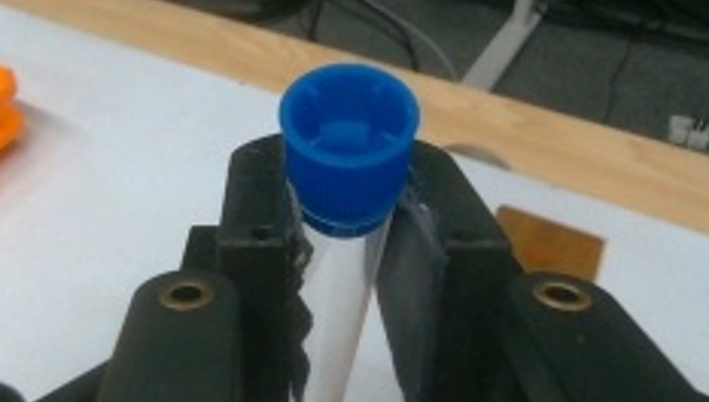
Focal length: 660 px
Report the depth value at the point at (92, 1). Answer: 53.8cm
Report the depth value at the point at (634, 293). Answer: 32.3cm
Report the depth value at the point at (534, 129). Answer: 44.2cm
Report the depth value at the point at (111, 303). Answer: 29.5cm
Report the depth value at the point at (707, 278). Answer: 33.3cm
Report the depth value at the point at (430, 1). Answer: 186.3cm
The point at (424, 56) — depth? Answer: 165.5cm
